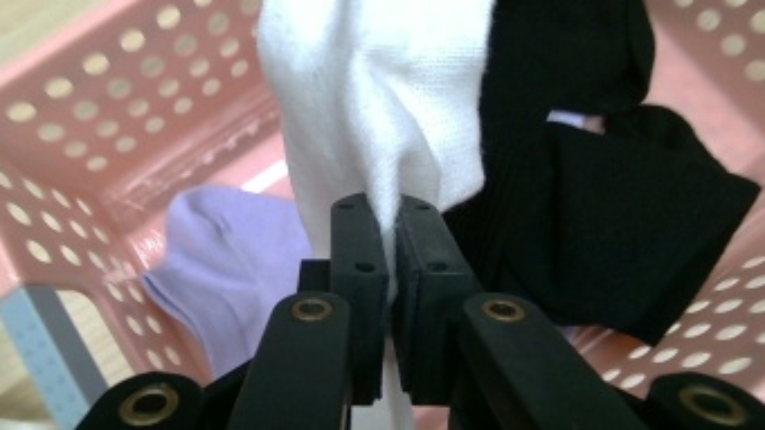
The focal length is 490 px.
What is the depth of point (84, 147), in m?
0.198
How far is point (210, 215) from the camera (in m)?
0.216
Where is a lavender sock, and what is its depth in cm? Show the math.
Location: (230, 275)
Edges: (196, 339), (253, 194)
Span in pixels = sqrt((253 - 196)^2 + (339 - 194)^2) = 156 px
Real span ≈ 6.8 cm
Distance = focal length * real span / span in pixels = 490 * 6.8 / 156 = 21.4 cm
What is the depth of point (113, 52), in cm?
17.0
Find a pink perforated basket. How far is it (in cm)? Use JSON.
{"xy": [50, 158], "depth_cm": 19.1}
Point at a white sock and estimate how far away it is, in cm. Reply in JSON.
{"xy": [383, 91], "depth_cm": 11.6}
